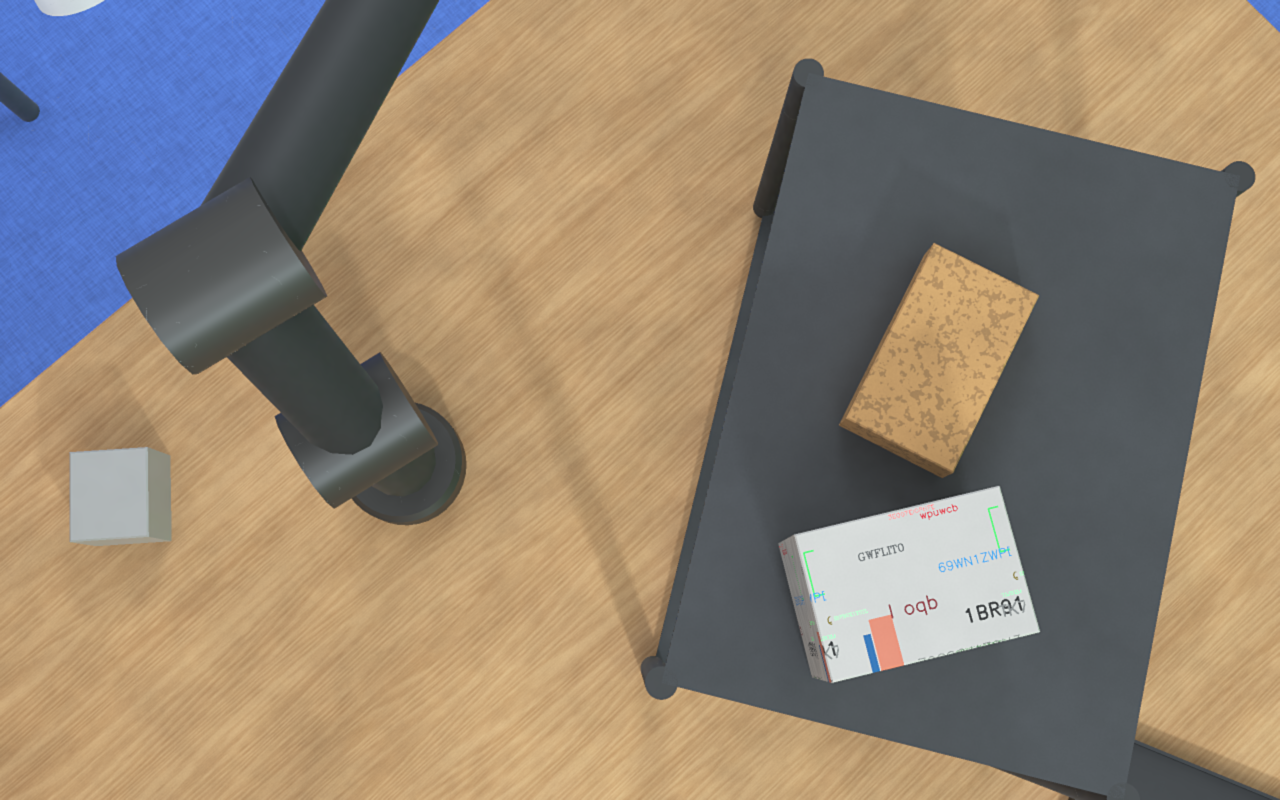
**Question:** Relative to the camera, is the block near (119, 496) nearer than the surface at (1213, 225)? Answer yes or no.
**Answer:** No

**Question:** Depth estimate for the surface at (159, 454), please.
**Answer:** 97.2 centimeters

**Question:** I'd like the distance from the camera to the box near (939, 361).
**Answer:** 72.7 centimeters

**Question:** How far into the scene is the surface at (48, 354), counting from the camera?
**Answer:** 178.2 centimeters

